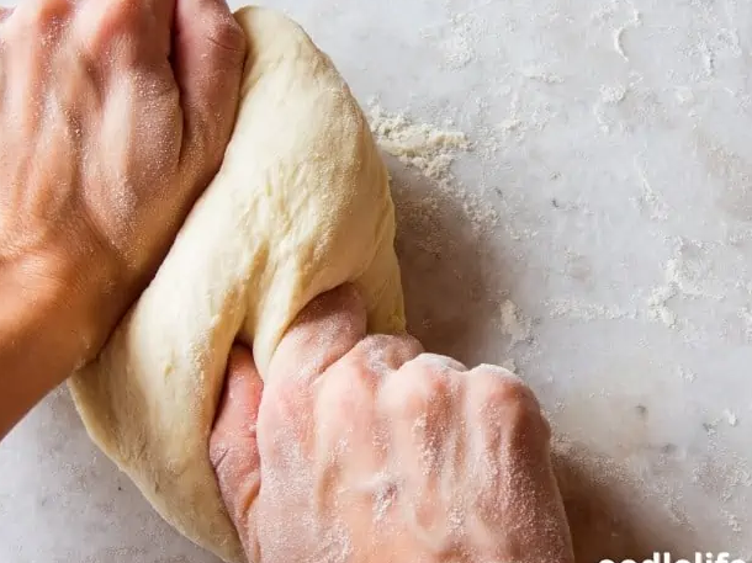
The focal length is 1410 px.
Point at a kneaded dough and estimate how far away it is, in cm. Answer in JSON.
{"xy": [234, 274], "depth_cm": 48.0}
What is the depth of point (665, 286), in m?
0.559
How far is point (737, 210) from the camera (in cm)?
57.2
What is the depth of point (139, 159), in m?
0.495
